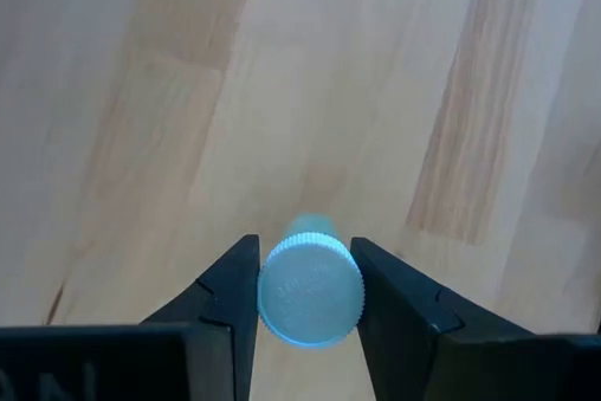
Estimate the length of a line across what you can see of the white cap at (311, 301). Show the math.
Physical size ≈ 2.6 cm
Edge pixels: (311, 232), (311, 347)
Size in pixels = 347 - 232 = 115 px
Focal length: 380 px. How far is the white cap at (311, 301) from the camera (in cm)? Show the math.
Distance from the camera = focal length × physical size / size in pixels = 380 × 2.6 / 115 = 8.6 cm
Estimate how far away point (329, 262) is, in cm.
8.6
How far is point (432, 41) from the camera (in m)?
0.165
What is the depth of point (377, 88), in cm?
16.5
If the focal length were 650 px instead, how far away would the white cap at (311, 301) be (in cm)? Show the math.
Distance from the camera = focal length × physical size / size in pixels = 650 × 2.6 / 115 = 14.7 cm
